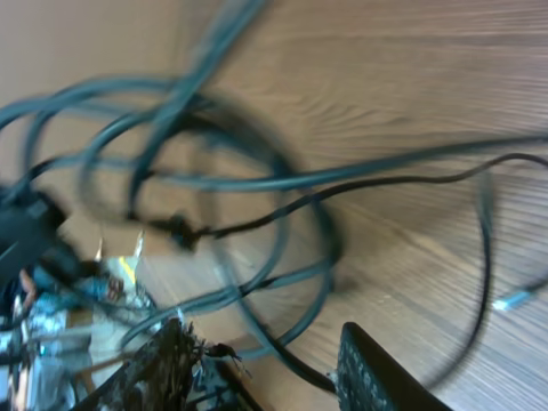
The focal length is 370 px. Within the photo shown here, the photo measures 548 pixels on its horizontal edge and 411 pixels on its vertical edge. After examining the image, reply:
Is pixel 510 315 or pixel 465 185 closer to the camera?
pixel 510 315

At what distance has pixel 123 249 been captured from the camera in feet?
3.228

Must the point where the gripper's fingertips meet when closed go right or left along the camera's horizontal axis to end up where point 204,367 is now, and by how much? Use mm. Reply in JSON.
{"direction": "left", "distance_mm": 124}

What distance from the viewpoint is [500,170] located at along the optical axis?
1.154 ft

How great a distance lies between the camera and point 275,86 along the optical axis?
0.606m

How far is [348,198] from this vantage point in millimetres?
485

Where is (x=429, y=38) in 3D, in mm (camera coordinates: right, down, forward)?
(174, -187, 411)

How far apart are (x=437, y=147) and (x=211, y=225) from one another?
459 mm

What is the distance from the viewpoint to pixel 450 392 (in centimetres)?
37.7

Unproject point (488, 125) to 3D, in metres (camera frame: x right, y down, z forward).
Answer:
(0.209, -0.079, 0.361)

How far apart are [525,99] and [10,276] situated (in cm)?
40.8

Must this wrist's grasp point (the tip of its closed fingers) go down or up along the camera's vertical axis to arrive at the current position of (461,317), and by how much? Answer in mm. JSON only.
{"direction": "down", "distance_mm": 78}

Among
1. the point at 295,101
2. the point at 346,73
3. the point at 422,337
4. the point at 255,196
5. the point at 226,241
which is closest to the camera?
the point at 422,337

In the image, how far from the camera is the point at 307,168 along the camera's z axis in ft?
1.784

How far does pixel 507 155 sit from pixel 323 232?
9.45 inches

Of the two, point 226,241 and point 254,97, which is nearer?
point 254,97

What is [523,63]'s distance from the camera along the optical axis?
34.1 cm

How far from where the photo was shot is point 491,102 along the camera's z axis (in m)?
0.360

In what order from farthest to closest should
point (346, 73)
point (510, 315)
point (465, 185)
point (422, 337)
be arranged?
point (346, 73) > point (422, 337) > point (465, 185) > point (510, 315)

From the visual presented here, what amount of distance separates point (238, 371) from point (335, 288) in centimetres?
27.4

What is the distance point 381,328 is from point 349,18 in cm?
40.1

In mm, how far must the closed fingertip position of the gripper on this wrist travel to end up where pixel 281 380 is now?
522

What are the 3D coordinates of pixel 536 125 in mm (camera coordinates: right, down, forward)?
(235, -72, 331)

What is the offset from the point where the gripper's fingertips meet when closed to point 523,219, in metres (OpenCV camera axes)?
(0.227, -0.021, 0.241)

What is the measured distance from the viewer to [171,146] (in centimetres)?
88.1

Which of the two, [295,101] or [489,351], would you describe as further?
[295,101]

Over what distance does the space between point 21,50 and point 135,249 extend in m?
0.526
